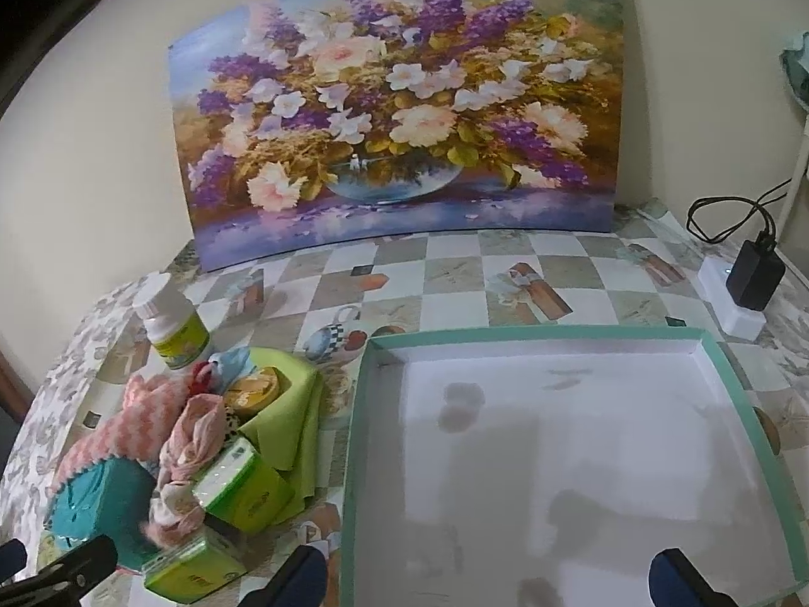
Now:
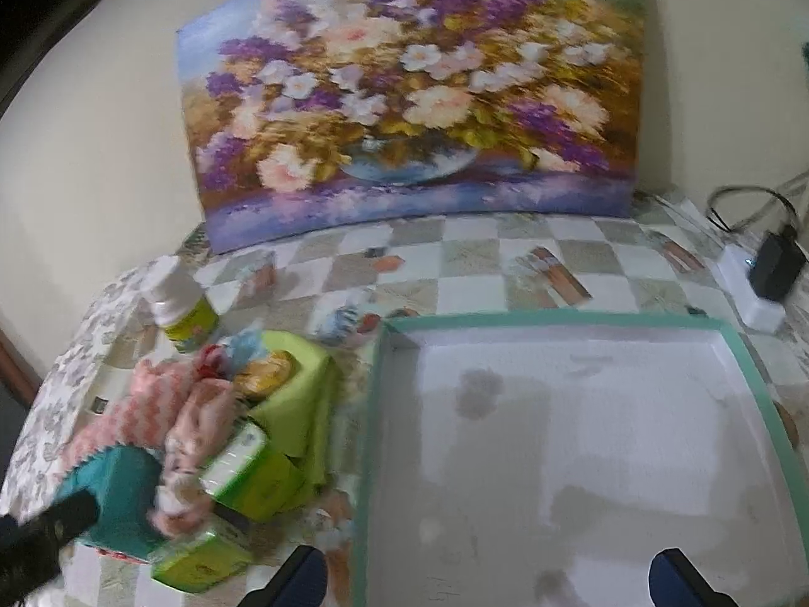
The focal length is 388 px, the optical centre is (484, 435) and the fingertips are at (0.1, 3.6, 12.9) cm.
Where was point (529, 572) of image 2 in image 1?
[513, 579]
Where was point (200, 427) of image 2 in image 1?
[192, 440]
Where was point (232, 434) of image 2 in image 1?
[223, 448]
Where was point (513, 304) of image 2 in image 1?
[495, 319]
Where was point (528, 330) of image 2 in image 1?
[510, 345]
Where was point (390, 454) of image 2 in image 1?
[377, 467]
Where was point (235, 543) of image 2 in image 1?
[227, 554]
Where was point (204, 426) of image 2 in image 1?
[196, 440]
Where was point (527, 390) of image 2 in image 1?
[508, 403]
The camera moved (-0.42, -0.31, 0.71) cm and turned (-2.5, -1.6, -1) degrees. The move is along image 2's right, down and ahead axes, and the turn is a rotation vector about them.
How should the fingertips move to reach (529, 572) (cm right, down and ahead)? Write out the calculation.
Match in image 1: (513, 579)
Lens distortion: too large to triangulate
Depth ≈ 21.6 cm
Right of the camera ≈ 2.6 cm
Down from the camera ≈ 8.0 cm
From the fingertips = (right, down, depth) − fingertips = (2.6, 8.0, 21.6) − (0.1, 3.6, 12.9) = (2.5, 4.4, 8.7) cm
Between the fingers? no
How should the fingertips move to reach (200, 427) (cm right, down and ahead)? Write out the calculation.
Match in image 1: (192, 440)
Lens distortion: too large to triangulate
Depth ≈ 18.2 cm
Right of the camera ≈ -16.6 cm
Down from the camera ≈ -0.5 cm
From the fingertips = (right, down, depth) − fingertips = (-16.6, -0.5, 18.2) − (0.1, 3.6, 12.9) = (-16.7, -4.1, 5.3) cm
Between the fingers? no
